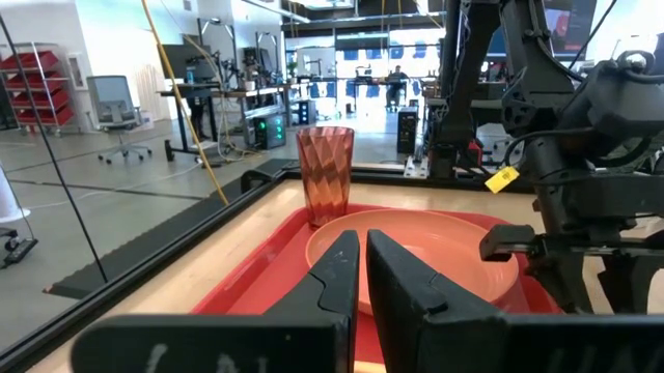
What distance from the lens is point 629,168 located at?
11.53 inches

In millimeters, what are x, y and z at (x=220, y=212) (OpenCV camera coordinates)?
(-197, 39, 578)

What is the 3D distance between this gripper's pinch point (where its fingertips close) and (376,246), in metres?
0.017

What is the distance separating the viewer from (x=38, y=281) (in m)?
1.883

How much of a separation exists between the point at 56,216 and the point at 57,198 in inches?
20.72

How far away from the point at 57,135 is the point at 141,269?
6533 millimetres

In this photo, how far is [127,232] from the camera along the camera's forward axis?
7.664ft

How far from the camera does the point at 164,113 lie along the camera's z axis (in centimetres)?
538.1

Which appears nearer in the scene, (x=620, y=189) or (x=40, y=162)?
(x=620, y=189)

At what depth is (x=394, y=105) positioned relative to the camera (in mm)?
4540

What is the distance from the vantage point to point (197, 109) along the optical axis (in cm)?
395.6

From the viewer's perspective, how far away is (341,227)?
49.2 centimetres

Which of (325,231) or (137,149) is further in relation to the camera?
(137,149)

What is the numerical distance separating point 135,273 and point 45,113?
6543mm

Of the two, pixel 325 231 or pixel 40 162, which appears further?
pixel 40 162

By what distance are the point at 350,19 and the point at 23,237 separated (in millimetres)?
4333

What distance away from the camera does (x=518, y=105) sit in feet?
1.184

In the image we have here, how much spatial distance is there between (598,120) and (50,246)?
2979 mm

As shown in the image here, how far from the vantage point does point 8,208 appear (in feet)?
8.190

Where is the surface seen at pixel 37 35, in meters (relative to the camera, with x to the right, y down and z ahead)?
(-4.239, -2.208, 4.754)

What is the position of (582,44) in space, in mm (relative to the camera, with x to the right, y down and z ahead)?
(899, -531, 1205)

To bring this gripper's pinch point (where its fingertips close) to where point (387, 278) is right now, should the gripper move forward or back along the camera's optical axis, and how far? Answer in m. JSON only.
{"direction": "back", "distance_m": 0.027}

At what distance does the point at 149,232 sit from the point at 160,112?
379.8 centimetres

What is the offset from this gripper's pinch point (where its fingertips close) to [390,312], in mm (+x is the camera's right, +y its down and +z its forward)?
(3, 10, -29)

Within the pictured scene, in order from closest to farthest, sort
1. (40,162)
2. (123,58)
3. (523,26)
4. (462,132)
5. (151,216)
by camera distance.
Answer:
(523,26) < (462,132) < (151,216) < (40,162) < (123,58)

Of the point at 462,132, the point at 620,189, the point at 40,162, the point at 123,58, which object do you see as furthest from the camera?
the point at 123,58

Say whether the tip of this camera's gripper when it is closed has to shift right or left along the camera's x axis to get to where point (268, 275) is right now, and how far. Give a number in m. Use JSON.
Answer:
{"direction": "left", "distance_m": 0.094}
